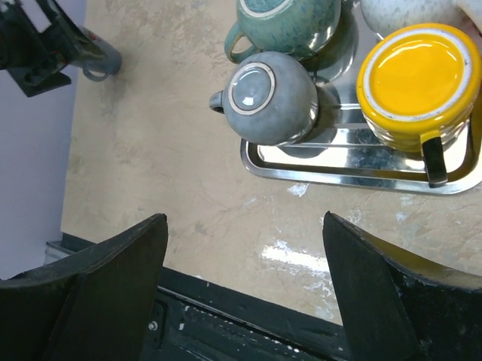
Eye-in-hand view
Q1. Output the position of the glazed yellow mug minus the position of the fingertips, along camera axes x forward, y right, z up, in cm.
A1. (6.1, 12.5, 9.4)

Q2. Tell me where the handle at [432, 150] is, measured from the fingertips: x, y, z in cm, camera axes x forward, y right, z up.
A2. (7.2, 14.2, 4.4)

